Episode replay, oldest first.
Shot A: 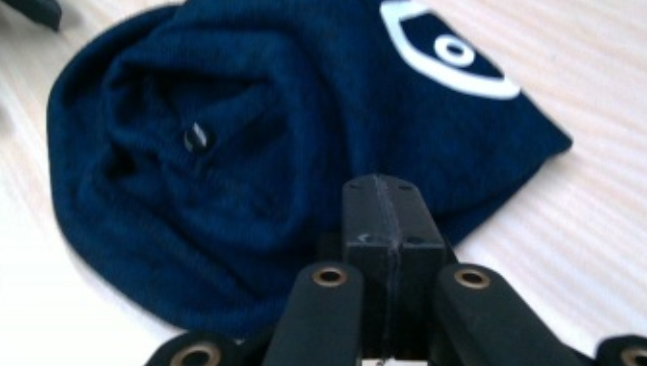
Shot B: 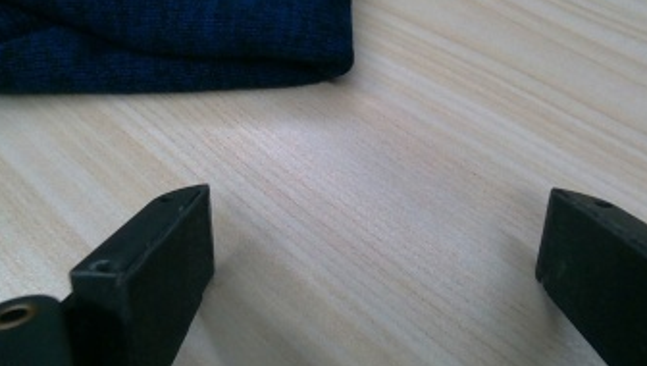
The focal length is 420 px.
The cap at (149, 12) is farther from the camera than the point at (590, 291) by 5 centimetres.
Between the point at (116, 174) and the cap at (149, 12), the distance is 5 centimetres.
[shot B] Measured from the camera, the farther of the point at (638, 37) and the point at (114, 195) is the point at (638, 37).
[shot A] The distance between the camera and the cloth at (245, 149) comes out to 17 centimetres.
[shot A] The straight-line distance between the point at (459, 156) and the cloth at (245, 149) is 9 centimetres.
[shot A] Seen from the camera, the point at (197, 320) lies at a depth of 16 centimetres.
